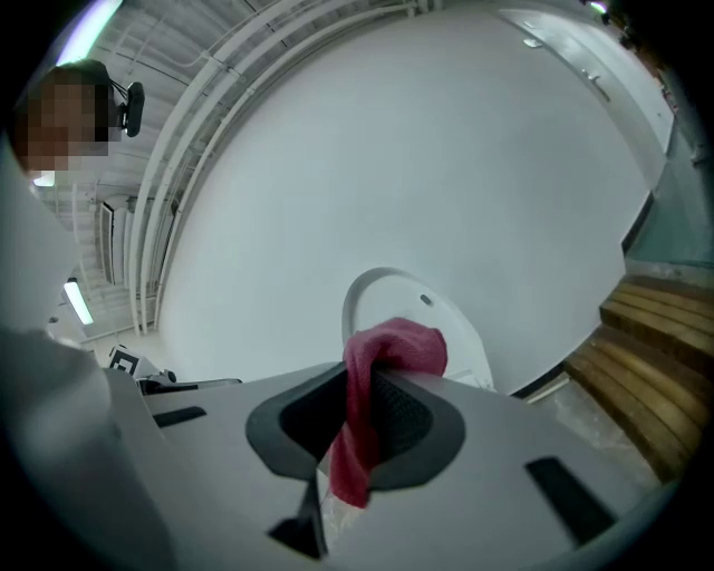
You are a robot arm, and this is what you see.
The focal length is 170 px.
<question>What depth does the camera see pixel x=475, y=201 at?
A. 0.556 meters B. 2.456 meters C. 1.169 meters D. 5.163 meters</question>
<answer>A. 0.556 meters</answer>
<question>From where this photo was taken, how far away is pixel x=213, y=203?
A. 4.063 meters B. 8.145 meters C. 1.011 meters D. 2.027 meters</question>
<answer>C. 1.011 meters</answer>
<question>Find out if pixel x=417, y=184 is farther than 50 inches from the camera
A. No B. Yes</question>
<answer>A. No</answer>
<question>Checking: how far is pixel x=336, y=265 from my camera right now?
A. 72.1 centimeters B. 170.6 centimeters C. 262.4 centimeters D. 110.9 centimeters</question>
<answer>A. 72.1 centimeters</answer>
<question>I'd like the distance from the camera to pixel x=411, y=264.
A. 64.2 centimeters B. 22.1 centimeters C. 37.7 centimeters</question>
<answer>A. 64.2 centimeters</answer>
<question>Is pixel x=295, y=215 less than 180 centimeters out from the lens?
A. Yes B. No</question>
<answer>A. Yes</answer>
